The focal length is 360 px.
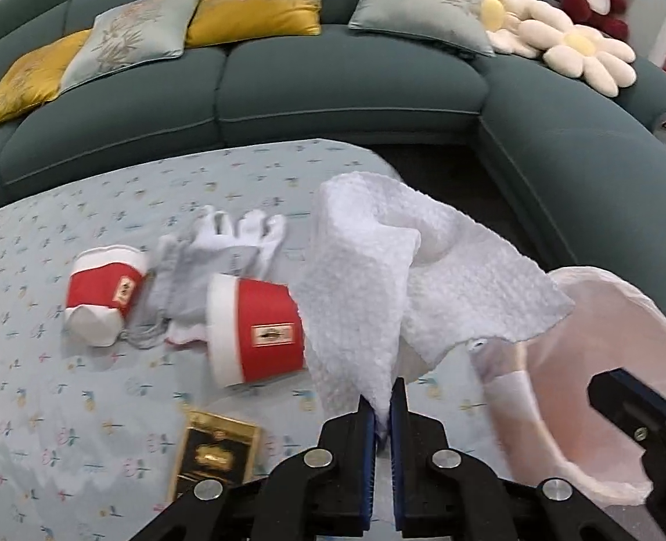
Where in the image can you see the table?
[33,442]

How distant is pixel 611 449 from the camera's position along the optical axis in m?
0.301

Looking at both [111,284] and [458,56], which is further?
[458,56]

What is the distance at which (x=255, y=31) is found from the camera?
0.846 m

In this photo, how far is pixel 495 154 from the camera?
31.60 inches

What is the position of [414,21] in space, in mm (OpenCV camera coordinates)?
(201, -719, 823)

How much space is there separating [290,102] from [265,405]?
0.712 meters

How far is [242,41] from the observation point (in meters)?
0.884

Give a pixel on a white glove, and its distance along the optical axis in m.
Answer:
(243, 238), 0.335 m

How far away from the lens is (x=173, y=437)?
22.8 cm

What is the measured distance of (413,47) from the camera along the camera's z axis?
2.760 feet

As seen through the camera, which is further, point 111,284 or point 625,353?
point 625,353

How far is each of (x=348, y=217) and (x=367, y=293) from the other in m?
0.032

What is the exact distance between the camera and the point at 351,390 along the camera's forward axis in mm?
108

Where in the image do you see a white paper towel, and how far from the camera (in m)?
(382,279), 0.111 m

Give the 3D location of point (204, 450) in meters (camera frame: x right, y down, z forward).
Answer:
(-0.093, 0.121, 0.214)

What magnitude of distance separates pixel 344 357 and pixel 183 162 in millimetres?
419

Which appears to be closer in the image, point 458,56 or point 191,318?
point 191,318

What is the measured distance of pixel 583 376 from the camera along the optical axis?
377 millimetres

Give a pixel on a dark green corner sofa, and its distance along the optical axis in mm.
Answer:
(324,93), 770 mm

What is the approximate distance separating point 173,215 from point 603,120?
1.028m
